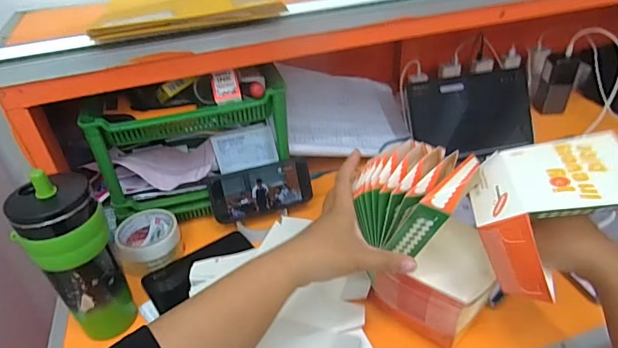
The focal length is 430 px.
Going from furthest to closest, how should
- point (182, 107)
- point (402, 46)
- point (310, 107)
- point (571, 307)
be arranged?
point (402, 46) > point (310, 107) > point (182, 107) > point (571, 307)

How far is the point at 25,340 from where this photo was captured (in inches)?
34.03

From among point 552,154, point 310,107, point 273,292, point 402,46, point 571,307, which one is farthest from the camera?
point 402,46

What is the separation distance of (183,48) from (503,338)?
0.563 meters

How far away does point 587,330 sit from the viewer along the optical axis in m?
0.498

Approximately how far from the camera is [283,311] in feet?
1.813

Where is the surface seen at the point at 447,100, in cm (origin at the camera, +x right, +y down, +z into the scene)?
(26.6, -14.1, 81.7)

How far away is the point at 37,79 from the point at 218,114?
0.230 metres

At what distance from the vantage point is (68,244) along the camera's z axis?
471 mm

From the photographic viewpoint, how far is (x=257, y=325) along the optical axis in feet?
1.222

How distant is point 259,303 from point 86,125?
37.9 centimetres

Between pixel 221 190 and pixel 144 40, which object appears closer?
pixel 144 40

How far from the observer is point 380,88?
0.941 meters

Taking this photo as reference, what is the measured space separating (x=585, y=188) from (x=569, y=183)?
14mm

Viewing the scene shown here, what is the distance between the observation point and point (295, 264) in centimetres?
39.8

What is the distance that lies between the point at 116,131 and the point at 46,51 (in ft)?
0.416

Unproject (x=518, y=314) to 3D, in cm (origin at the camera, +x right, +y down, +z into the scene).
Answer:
(26.7, 17.9, 54.3)

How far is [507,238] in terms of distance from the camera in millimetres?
407

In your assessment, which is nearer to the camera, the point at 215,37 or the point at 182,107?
the point at 215,37

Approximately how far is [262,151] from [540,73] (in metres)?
0.658

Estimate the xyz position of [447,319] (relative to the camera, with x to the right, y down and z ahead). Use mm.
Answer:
(150, 158, 462)

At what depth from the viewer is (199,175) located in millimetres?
681

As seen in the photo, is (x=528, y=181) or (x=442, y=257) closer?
(x=528, y=181)
